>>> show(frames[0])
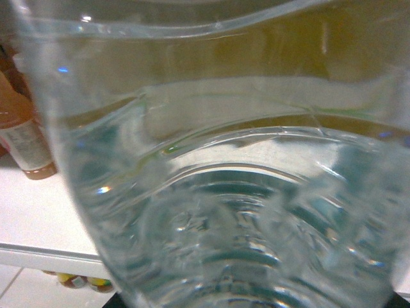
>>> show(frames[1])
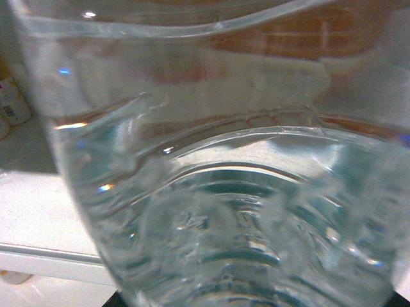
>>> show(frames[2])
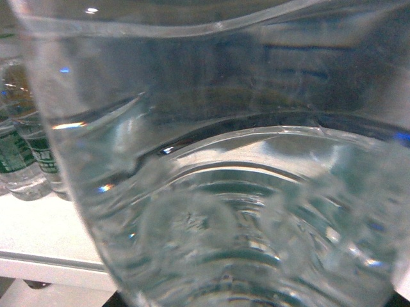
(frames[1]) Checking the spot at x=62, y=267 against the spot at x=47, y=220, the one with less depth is the spot at x=62, y=267.
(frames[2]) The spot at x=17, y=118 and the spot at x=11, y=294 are 0.519 m apart.
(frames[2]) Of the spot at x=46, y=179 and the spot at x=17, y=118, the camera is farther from the spot at x=46, y=179.
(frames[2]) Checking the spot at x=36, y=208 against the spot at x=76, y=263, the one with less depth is the spot at x=76, y=263.
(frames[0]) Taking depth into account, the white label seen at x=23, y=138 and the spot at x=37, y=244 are 0.162 m apart.
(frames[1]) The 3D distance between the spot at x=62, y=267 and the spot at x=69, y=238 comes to 0.037 m.
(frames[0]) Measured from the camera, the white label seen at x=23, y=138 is 0.389 m away.
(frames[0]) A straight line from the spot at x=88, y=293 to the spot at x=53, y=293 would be 0.084 m long.
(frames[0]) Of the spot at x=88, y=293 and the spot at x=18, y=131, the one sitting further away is the spot at x=88, y=293.
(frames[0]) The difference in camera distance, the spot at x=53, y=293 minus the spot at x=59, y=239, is 0.254 m.
